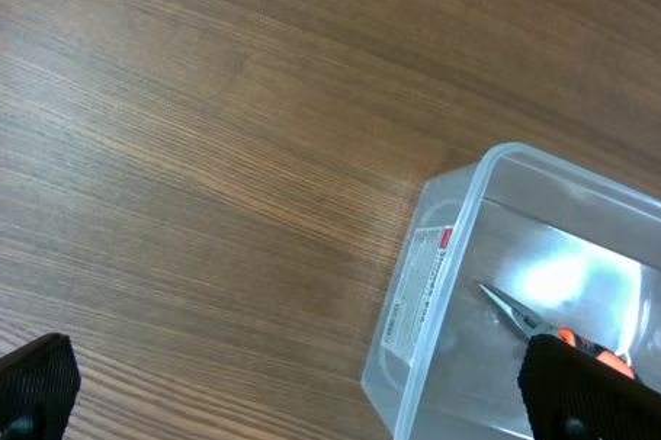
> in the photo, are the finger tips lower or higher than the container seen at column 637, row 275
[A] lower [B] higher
A
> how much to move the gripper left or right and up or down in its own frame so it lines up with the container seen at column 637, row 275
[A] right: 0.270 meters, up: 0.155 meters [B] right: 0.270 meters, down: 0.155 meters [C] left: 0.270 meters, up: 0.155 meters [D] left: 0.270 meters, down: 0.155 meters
B
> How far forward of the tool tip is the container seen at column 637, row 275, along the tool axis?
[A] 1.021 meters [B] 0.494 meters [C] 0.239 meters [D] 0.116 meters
C
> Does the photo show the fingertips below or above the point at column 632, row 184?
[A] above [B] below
B
